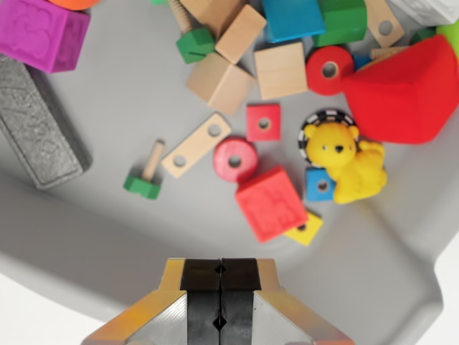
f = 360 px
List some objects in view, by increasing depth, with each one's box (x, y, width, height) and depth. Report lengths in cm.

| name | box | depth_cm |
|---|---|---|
| large red block | [344, 35, 115, 109] | 30.0 |
| purple block | [0, 0, 90, 73] | 30.5 |
| blue block | [262, 0, 64, 43] | 30.6 |
| natural wooden block | [215, 4, 51, 60] | 30.8 |
| green wooden bolt | [313, 0, 54, 47] | 31.6 |
| green wooden bolt | [168, 0, 47, 64] | 32.1 |
| wooden strip with holes | [365, 0, 39, 48] | 34.1 |
| natural wooden block | [186, 53, 69, 61] | 34.3 |
| natural wooden block | [255, 42, 53, 58] | 34.3 |
| red square block | [235, 166, 73, 77] | 34.6 |
| gray embossed block | [0, 55, 90, 135] | 34.9 |
| blue block | [352, 55, 20, 15] | 35.2 |
| yellow bear figurine | [304, 122, 83, 82] | 36.0 |
| green wooden bolt | [123, 141, 41, 59] | 36.8 |
| red square block | [247, 104, 34, 38] | 37.6 |
| wooden strip with holes | [161, 113, 71, 65] | 38.1 |
| red round wooden ring | [213, 137, 45, 46] | 38.5 |
| blue square nut | [305, 168, 31, 34] | 39.4 |
| yellow square nut | [284, 213, 39, 34] | 40.1 |

